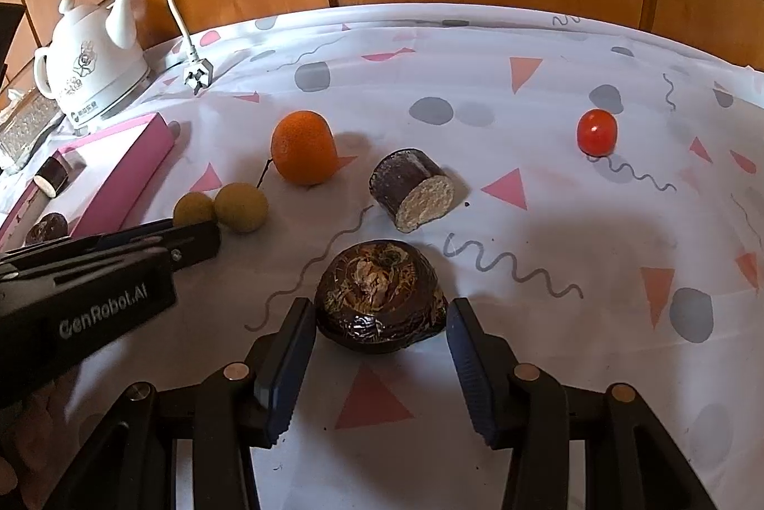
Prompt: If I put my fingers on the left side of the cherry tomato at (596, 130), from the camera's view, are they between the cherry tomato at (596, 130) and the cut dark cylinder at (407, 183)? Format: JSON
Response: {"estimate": "yes"}

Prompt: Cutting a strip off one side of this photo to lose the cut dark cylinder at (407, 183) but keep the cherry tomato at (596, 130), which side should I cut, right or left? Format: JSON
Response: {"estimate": "left"}

